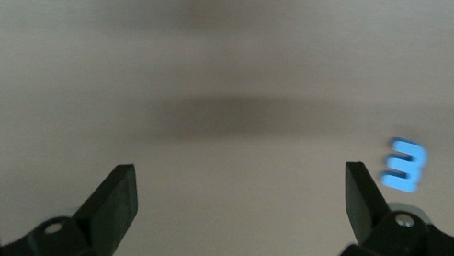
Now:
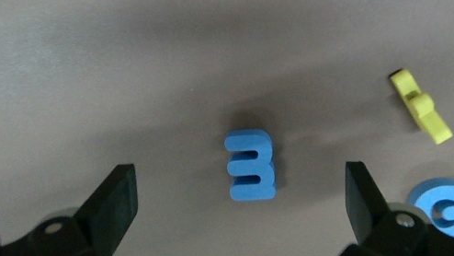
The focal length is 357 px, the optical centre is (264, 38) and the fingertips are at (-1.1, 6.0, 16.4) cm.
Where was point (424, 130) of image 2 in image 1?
out of view
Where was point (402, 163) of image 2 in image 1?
out of view
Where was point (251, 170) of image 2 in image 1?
[404, 168]
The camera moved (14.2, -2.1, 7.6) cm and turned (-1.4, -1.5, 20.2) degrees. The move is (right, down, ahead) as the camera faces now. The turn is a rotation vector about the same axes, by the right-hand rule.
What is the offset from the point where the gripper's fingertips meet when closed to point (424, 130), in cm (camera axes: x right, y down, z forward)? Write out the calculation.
Match in image 1: out of view, so can't triangulate
Depth by eye: about 17.0 cm
Right of the camera = (x - centre x) * depth / focal length = (424 - 264) * 17.0 / 357 = 7.6 cm
Down from the camera = (y - centre y) * depth / focal length = (130 - 38) * 17.0 / 357 = 4.4 cm
From the fingertips = (right, down, depth) - fingertips = (7.6, 4.4, 17.0) - (-1.1, 6.0, 16.4) = (8.7, -1.6, 0.6) cm
If I closed now, would that point be between the fingertips? no
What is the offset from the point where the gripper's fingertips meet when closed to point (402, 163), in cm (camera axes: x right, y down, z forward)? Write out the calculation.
Match in image 1: out of view, so can't triangulate
Depth by eye: about 18.5 cm
Right of the camera = (x - centre x) * depth / focal length = (402 - 264) * 18.5 / 357 = 7.2 cm
Down from the camera = (y - centre y) * depth / focal length = (163 - 38) * 18.5 / 357 = 6.5 cm
From the fingertips = (right, down, depth) - fingertips = (7.2, 6.5, 18.5) - (-1.1, 6.0, 16.4) = (8.3, 0.5, 2.1) cm
If I closed now, would that point be between the fingertips? no
